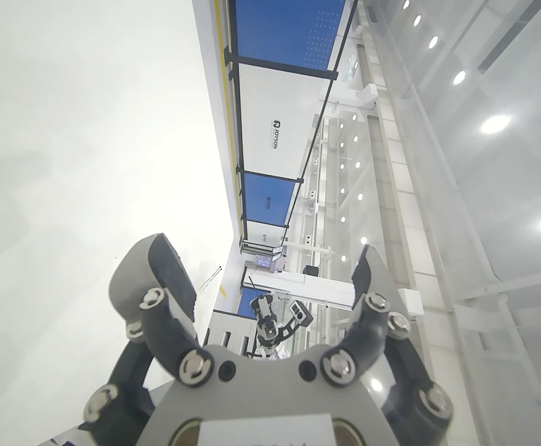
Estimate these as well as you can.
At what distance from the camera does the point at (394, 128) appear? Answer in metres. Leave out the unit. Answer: 4.978
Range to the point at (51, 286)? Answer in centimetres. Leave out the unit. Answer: 17.9
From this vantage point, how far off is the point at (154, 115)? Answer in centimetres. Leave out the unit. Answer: 27.4
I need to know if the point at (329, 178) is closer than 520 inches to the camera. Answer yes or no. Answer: yes
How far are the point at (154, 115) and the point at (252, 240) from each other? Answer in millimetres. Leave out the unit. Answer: 3716
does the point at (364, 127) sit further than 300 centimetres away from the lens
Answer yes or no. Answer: yes
